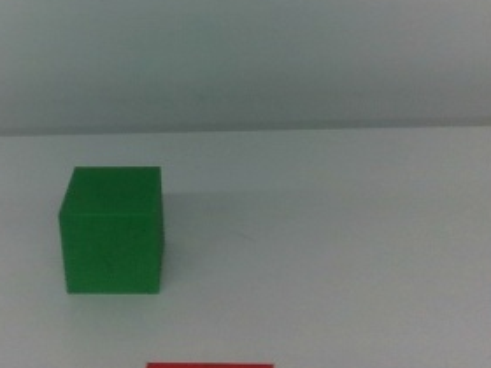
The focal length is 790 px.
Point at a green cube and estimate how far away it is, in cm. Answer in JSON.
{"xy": [116, 230], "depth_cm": 41.4}
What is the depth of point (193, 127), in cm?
67.5
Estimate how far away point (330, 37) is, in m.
0.643
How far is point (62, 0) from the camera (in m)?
0.635
